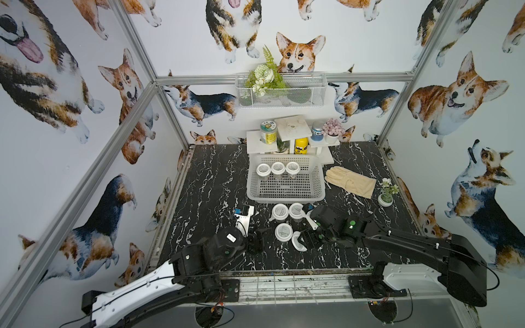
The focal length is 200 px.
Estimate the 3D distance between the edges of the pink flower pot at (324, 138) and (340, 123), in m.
0.100
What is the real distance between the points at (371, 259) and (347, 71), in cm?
82.7
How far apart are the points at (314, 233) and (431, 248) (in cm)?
33.8
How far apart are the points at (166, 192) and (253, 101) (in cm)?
64.5
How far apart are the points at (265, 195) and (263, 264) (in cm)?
31.5
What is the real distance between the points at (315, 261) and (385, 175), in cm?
60.5
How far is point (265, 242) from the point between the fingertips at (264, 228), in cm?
7.0
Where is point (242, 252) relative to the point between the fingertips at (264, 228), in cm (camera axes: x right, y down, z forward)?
-5.7, 3.2, -11.2
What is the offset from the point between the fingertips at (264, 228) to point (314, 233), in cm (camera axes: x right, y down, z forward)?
17.1, 2.4, 1.7
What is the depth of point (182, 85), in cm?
97.7
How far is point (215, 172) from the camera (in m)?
1.119
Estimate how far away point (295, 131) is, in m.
0.979
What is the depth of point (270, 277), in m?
0.791
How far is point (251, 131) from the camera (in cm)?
108.3
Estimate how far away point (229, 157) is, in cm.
118.7
